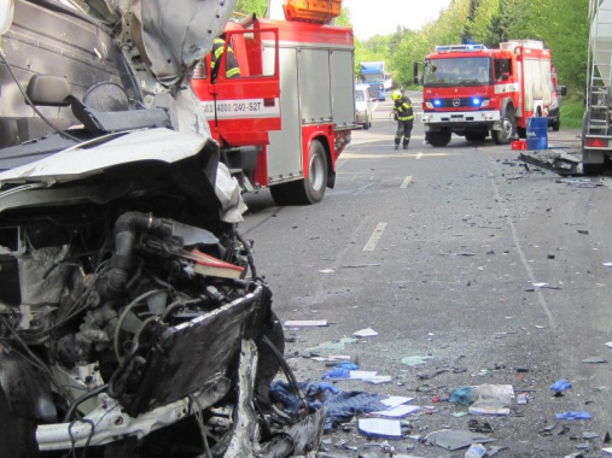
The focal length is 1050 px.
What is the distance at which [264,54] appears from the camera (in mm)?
15579

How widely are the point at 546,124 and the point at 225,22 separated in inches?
810

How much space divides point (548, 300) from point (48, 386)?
548 cm

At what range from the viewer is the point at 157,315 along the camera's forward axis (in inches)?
188

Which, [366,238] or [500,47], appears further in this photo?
[500,47]

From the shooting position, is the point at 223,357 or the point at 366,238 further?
the point at 366,238

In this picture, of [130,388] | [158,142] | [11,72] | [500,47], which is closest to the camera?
[130,388]

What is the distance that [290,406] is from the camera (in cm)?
591

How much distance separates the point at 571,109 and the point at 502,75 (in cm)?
2071

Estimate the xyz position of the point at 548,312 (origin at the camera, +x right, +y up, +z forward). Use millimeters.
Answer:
(2031, -702, 8697)

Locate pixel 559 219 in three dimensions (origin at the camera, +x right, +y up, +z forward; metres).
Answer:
(3.49, 0.13, 14.35)

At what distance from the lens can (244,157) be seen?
8497 mm

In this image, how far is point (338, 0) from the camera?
60.2 feet

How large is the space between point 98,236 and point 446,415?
7.51ft

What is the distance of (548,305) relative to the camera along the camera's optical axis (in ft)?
29.5

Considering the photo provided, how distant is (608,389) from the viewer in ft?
21.3

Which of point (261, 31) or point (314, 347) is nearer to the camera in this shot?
point (314, 347)

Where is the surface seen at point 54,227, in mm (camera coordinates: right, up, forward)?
(-1237, 7, 5288)

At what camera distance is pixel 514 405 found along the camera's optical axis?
6.24 metres

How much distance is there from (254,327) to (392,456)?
3.35 ft

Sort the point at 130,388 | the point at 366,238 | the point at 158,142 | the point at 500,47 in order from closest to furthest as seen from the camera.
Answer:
the point at 130,388 < the point at 158,142 < the point at 366,238 < the point at 500,47

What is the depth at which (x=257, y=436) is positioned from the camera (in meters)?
4.91

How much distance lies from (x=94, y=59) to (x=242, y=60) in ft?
27.4
